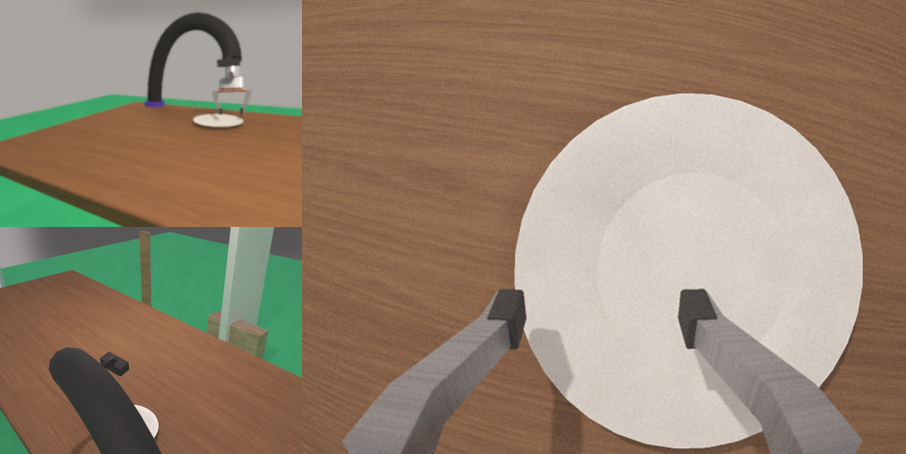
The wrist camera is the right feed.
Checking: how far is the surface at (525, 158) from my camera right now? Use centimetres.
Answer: The surface at (525, 158) sits 18.9 centimeters from the camera.
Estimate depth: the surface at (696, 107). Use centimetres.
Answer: The range from the camera to the surface at (696, 107) is 17.3 centimeters.
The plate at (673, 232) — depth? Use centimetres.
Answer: Seen from the camera, the plate at (673, 232) lies at a depth of 17.7 centimeters.
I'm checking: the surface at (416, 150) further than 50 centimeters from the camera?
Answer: No.
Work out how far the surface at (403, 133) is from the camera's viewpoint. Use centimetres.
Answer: The z-distance from the camera to the surface at (403, 133) is 19.5 centimeters.
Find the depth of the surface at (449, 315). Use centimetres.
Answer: Measured from the camera, the surface at (449, 315) is 18.4 centimeters away.
